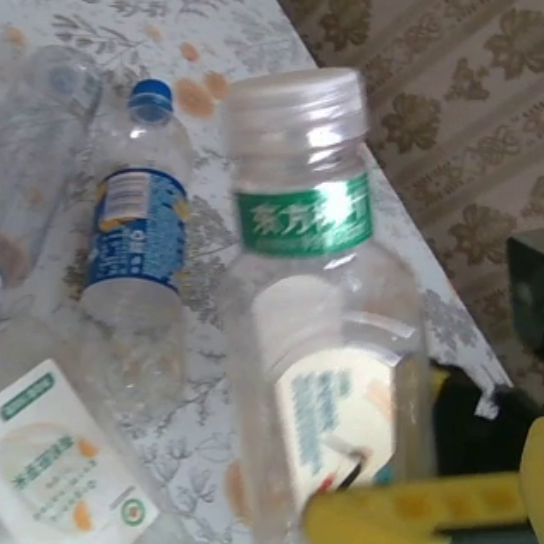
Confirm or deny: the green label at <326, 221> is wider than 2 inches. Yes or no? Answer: no
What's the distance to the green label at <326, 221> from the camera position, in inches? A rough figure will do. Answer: 7
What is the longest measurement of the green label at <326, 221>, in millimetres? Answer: 36
